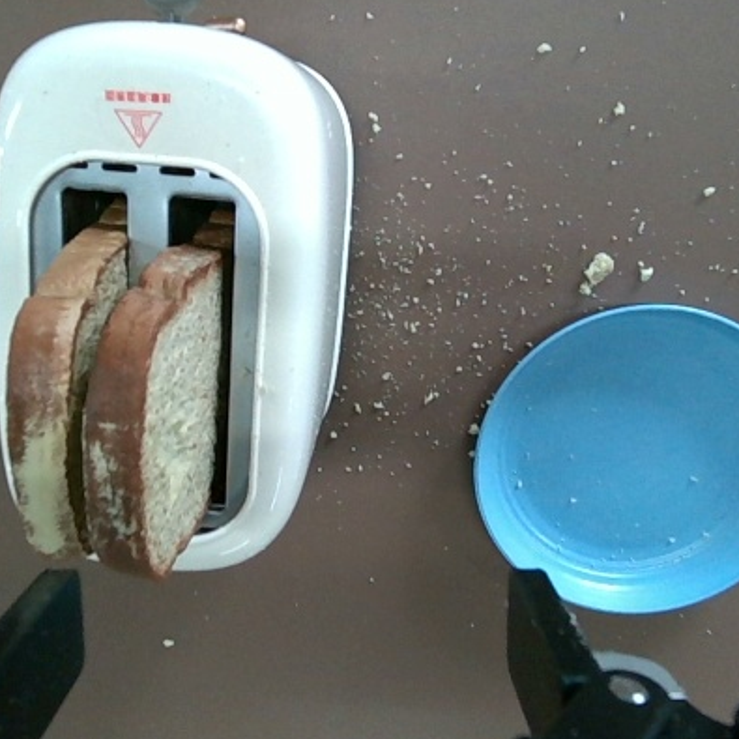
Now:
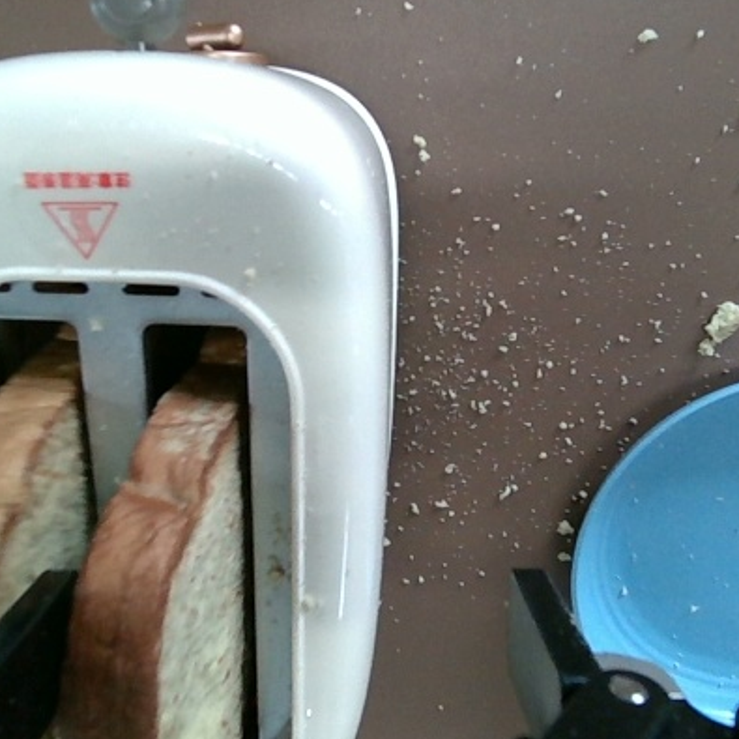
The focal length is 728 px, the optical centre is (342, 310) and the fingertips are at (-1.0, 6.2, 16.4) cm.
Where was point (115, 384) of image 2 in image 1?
[149, 234]
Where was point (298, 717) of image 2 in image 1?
[253, 470]
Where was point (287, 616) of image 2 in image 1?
[249, 402]
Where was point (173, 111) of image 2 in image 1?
[199, 56]
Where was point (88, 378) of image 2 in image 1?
[132, 230]
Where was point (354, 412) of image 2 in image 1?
[303, 259]
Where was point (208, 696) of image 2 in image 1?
[179, 453]
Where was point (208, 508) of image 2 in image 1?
[188, 309]
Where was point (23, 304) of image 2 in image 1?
[94, 177]
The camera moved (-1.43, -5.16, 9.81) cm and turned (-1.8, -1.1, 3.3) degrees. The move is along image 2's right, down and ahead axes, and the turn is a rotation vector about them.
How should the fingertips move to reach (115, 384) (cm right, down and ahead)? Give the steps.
Match in image 1: (149, 234)
Lens distortion: small
Without the rotation = (149, 234) rotated by (1.8, 1.1, -3.3) degrees = (159, 222)
Disparity in y = 222 - 384 = -162 px
Pixels from centre = 222 - 310 = -88 px
Depth = (focal length * move down - pixels from centre * move ahead) / disparity = (728 * (-5.16) - (-88) * 9.81) / (-162) = (-3756.48 - (-863.28)) / (-162) = -2893.2 / (-162) = 17.9 cm
Right of the camera = (x - centre x) * depth / focal length = (115 - 342) * 17.9 / 728 = -5.6 cm
Down from the camera = (y - centre y) * depth / focal length = (384 - 310) * 17.9 / 728 = 1.8 cm
Offset = (right, down, depth) - fingertips = (-5.6, 1.8, 17.9) - (-1.0, 6.2, 16.4) = (-4.6, -4.4, 1.5) cm
Between the fingers? no
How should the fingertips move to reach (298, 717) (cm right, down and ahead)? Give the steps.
Match in image 1: (253, 470)
Lens distortion: small
Without the rotation = (253, 470) rotated by (1.8, 1.1, -3.3) degrees = (276, 450)
Disparity in y = 450 - 717 = -267 px
Pixels from centre = 450 - 310 = 140 px
Depth = (focal length * move down - pixels from centre * move ahead) / disparity = (728 * (-5.16) - 140 * 9.81) / (-267) = (-3756.48 - 1373.4) / (-267) = -5129.88 / (-267) = 19.2 cm
Right of the camera = (x - centre x) * depth / focal length = (298 - 342) * 19.2 / 728 = -1.2 cm
Down from the camera = (y - centre y) * depth / focal length = (717 - 310) * 19.2 / 728 = 10.7 cm
Offset = (right, down, depth) - fingertips = (-1.2, 10.7, 19.2) - (-1.0, 6.2, 16.4) = (-0.2, 4.5, 2.8) cm
Between the fingers? no
